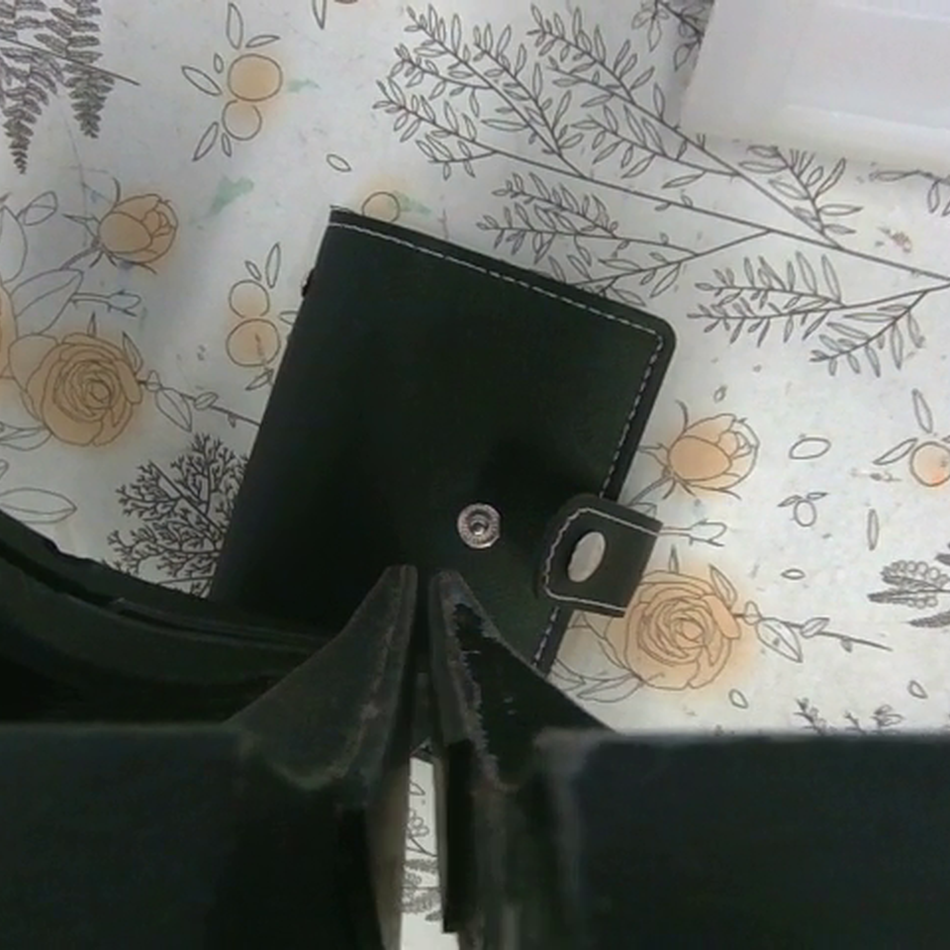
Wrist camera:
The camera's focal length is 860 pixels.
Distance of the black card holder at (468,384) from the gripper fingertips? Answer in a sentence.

The straight-line distance between the gripper tips and the black card holder is 47 mm.

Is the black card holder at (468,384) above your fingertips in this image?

Yes.

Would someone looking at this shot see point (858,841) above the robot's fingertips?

No.

